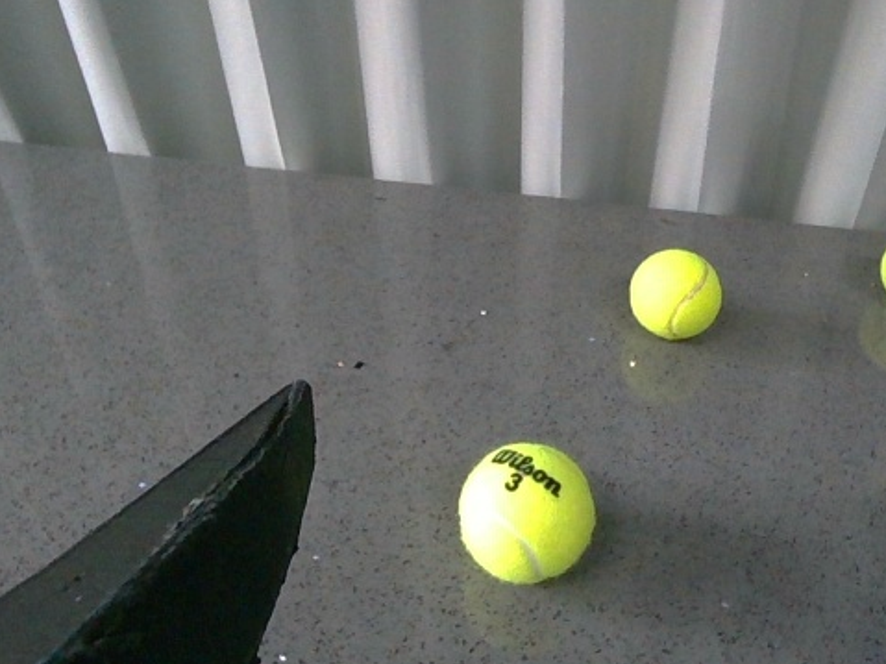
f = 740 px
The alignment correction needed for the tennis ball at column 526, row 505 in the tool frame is 1.7 cm to the left and 20.4 cm down.
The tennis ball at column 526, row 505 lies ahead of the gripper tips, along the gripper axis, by 16.4 cm.
